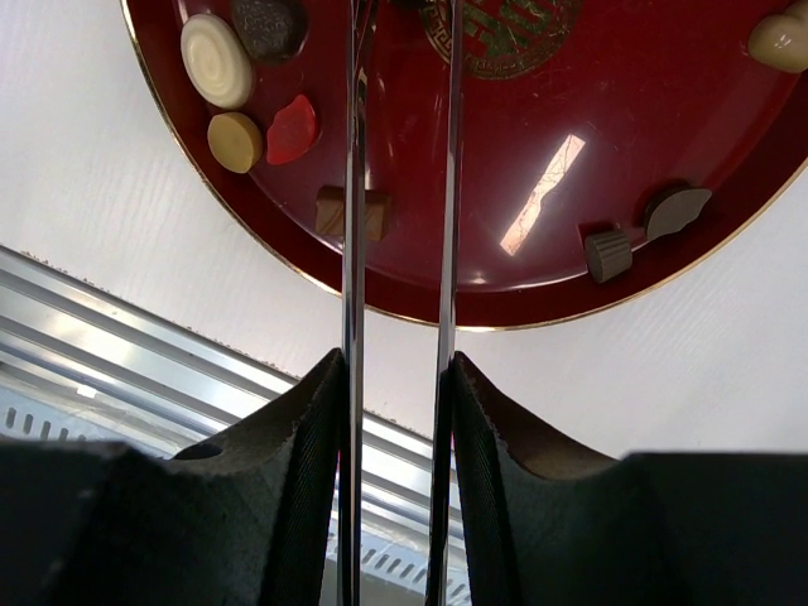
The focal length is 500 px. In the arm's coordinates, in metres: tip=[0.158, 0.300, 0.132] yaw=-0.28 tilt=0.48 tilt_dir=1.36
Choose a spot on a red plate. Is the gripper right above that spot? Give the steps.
Red plate: at (601, 104)
Going straight down, the gripper lands at: (408, 250)
Offset right in the picture ~ 0.088 m
Offset up in the picture ~ 0.071 m
Picture right, in the arm's axes = (cos(yaw), sin(yaw)) = (cos(-0.28), sin(-0.28)) = (0.961, -0.276)
Picture up, in the arm's axes = (-sin(yaw), cos(yaw)) = (0.276, 0.961)
Move = offset right * picture right + offset up * picture up = 0.088 * (0.961, -0.276) + 0.071 * (0.276, 0.961) = (0.104, 0.044) m
New position = tip + move = (0.158, 0.300) + (0.104, 0.044) = (0.262, 0.344) m
Distance to move = sqrt(0.104**2 + 0.044**2) = 0.113 m
Lined up (within 0.02 m)? 0.113 >= 0.02, so no
